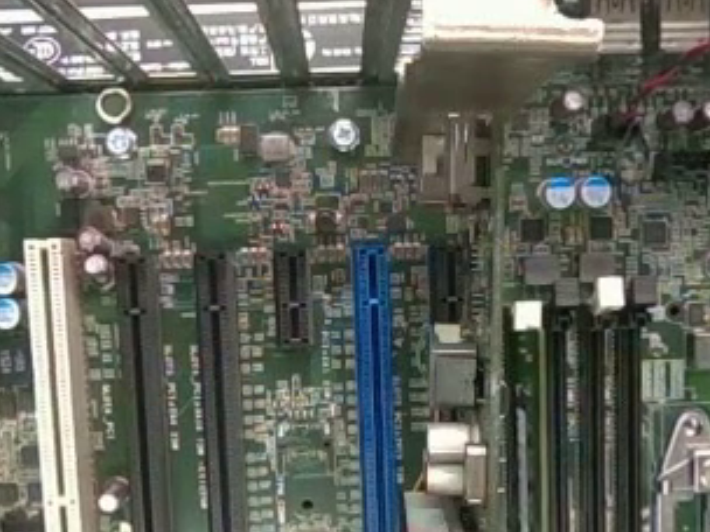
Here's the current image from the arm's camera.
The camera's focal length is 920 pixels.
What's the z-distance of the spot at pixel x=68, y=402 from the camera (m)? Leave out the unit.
0.23
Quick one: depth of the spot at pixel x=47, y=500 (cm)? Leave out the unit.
23
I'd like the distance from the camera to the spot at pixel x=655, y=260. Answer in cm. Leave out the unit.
25
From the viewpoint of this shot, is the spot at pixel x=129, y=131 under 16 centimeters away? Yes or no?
no
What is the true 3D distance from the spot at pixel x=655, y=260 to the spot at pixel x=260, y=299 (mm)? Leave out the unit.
107
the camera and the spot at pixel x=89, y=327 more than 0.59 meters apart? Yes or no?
no
